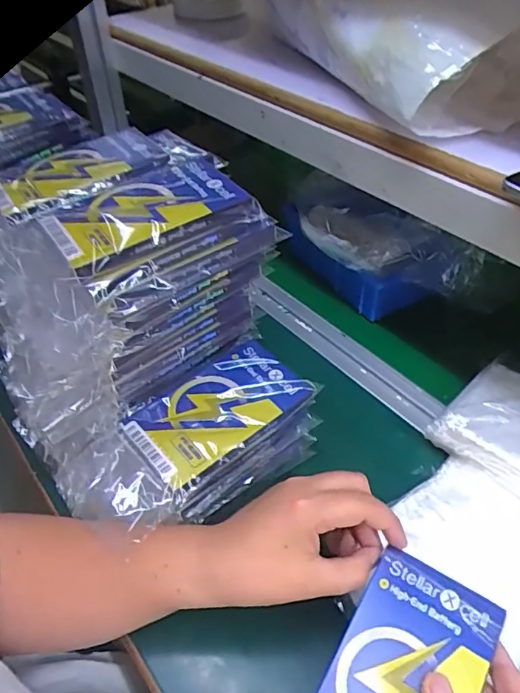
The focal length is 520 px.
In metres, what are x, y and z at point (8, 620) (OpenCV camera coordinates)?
(-0.164, 0.179, 0.338)

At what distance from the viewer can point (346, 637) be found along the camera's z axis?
1.026 ft

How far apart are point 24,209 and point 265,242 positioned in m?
0.18

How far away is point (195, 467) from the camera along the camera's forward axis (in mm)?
376

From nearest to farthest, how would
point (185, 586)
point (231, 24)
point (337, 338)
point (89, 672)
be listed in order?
point (185, 586), point (89, 672), point (337, 338), point (231, 24)

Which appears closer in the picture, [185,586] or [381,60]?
[185,586]

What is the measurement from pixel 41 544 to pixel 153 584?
88 mm

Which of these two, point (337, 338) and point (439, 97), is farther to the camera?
point (337, 338)

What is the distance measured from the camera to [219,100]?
23.97 inches

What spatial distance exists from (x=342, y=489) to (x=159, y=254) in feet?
0.65

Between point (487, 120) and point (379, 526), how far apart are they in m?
0.33

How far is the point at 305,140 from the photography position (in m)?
0.52

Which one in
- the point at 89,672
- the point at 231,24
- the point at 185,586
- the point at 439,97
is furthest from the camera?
the point at 231,24

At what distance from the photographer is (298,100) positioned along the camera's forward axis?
1.590 ft

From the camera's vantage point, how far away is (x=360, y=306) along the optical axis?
0.60m

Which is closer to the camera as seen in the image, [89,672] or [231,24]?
[89,672]

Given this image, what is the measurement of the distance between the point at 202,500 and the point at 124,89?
3.253 ft

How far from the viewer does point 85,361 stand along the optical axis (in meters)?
0.37

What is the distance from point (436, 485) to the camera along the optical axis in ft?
1.42

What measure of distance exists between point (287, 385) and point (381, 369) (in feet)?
0.56

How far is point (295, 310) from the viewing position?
2.091 feet

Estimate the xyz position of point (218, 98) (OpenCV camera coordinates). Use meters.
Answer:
(-0.049, -0.293, 0.612)

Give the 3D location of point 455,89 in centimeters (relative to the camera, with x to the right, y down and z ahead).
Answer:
(13.7, -18.0, 36.2)
